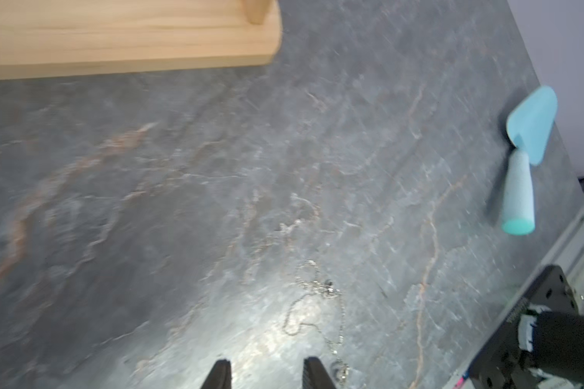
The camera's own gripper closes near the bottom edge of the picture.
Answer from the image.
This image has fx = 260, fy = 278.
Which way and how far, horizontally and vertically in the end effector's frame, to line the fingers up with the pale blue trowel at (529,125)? Right by 328 mm, then up by 49 mm
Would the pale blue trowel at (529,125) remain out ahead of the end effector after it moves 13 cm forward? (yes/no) Yes
